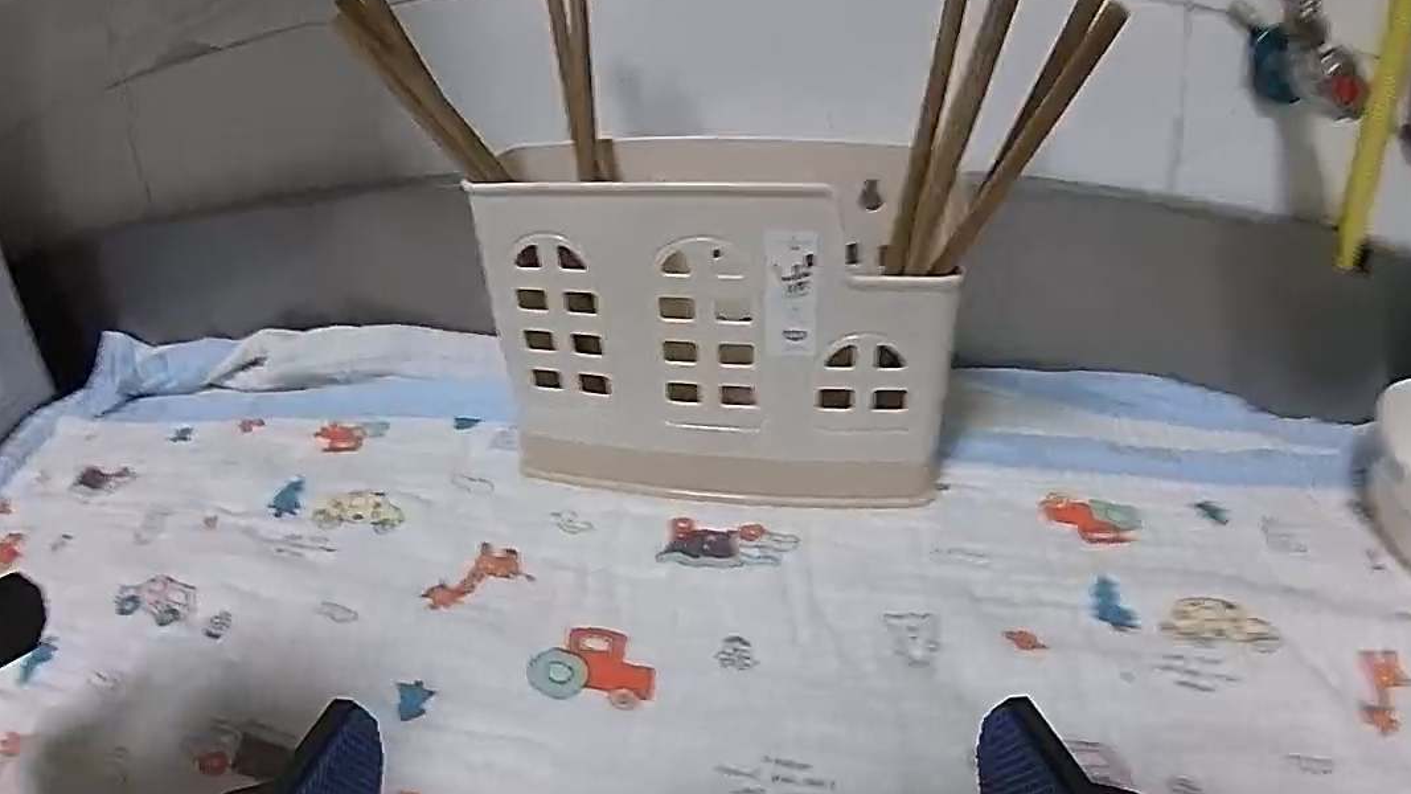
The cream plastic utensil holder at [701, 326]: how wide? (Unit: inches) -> Roughly 7.5 in.
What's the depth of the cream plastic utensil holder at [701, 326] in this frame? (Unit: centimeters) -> Roughly 31.2 cm.
